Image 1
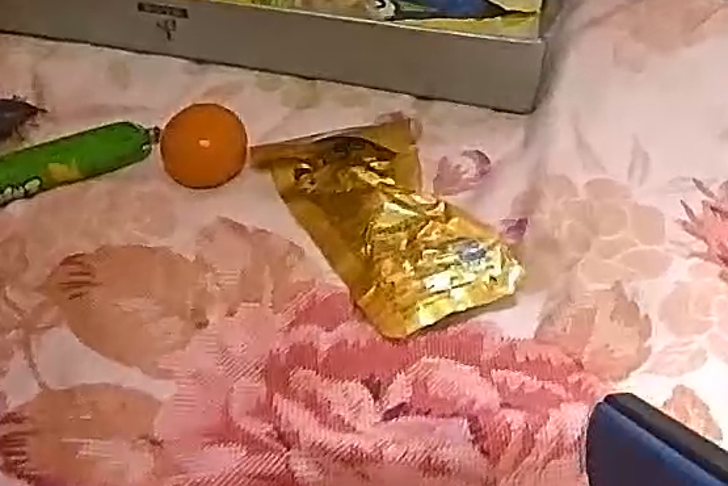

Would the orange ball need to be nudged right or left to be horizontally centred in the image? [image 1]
right
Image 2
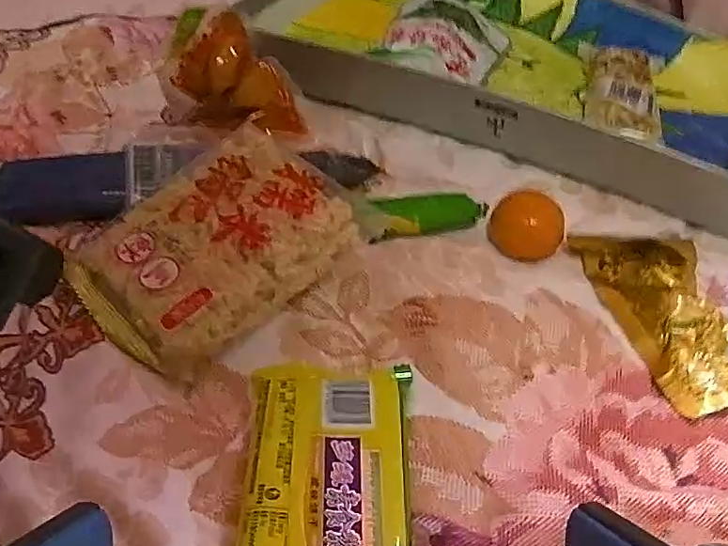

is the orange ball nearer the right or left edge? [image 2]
right
